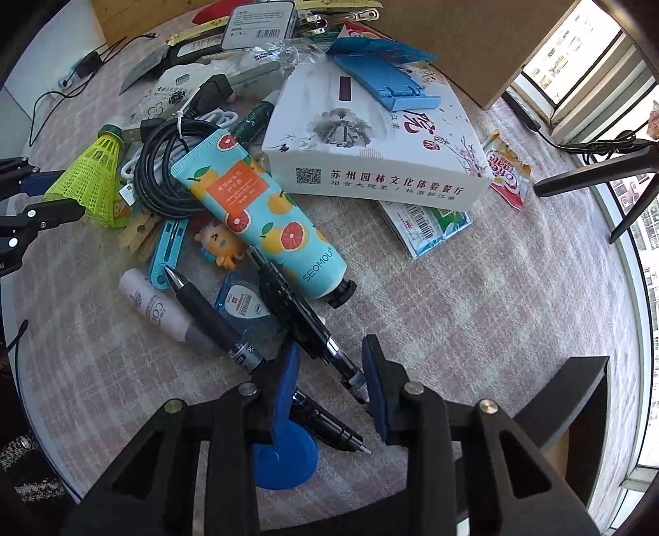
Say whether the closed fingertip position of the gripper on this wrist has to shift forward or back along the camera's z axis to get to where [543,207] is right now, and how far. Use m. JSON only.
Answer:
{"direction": "forward", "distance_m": 0.037}

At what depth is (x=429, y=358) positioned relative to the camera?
132 millimetres

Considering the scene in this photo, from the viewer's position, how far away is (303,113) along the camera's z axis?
111mm

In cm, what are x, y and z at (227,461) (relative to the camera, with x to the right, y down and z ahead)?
(-2.6, 4.7, 4.7)

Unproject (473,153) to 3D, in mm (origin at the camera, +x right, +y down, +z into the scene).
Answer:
(78, -66, 111)

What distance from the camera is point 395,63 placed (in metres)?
0.14

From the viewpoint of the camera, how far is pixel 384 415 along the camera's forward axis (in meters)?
0.07

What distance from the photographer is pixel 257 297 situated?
0.12 meters

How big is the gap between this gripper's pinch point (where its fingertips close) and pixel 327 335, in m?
0.01

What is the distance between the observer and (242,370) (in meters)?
0.12

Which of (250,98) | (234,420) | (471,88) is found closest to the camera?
(234,420)

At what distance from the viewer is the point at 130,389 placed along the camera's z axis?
11.2 cm

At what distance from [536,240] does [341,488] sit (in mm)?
230

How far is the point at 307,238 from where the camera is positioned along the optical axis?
115 mm

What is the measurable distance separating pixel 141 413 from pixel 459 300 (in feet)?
0.70

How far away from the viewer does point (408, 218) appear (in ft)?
0.46

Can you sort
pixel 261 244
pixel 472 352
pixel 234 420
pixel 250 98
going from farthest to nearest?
pixel 250 98 → pixel 472 352 → pixel 261 244 → pixel 234 420

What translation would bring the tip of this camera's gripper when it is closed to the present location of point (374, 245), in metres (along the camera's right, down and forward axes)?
(0.024, -0.053, 0.014)

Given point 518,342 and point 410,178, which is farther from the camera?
point 518,342

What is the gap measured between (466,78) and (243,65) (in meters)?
0.22

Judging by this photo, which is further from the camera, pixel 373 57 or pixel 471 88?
pixel 471 88

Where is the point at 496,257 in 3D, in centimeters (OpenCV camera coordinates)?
(11.6, -1.2, 15.0)

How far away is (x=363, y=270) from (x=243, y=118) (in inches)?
5.39

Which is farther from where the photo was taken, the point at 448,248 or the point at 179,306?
the point at 448,248

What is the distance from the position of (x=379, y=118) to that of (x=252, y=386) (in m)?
0.13

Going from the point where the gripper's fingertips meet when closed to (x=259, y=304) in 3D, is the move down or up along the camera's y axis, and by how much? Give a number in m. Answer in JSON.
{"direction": "up", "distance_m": 0.023}

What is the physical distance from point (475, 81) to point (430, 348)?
259 mm
